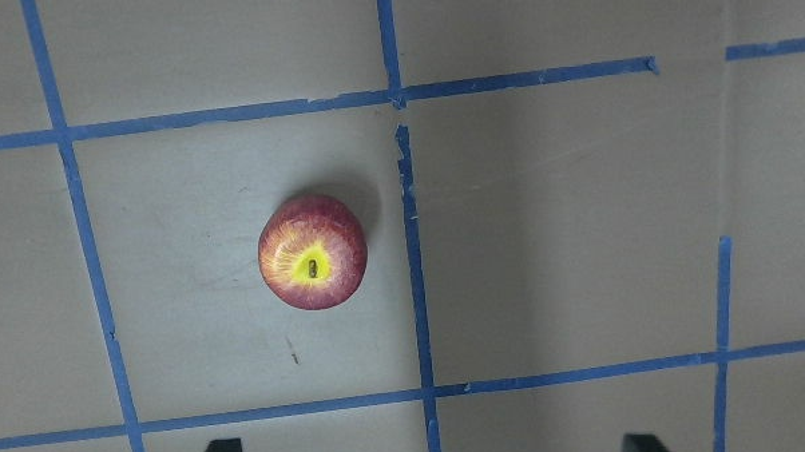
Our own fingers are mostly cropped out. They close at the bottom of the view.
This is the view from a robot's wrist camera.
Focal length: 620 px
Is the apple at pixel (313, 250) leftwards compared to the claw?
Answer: Yes.
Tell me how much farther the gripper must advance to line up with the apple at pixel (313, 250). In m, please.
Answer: Around 0.25 m to go.
